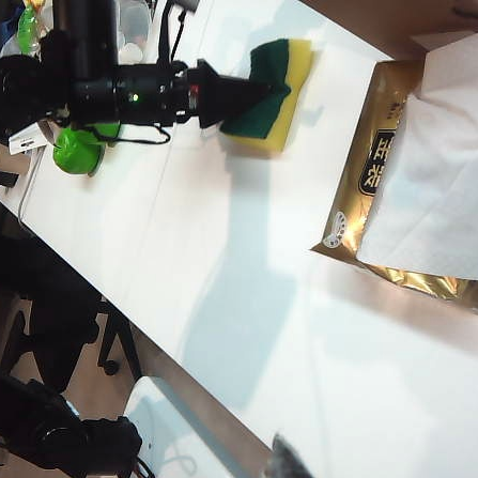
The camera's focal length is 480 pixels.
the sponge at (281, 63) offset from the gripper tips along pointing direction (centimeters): 43.1
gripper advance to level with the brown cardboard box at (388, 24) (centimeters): 24.9
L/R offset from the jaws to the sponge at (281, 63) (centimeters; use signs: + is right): +9.7
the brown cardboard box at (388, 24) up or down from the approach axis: up
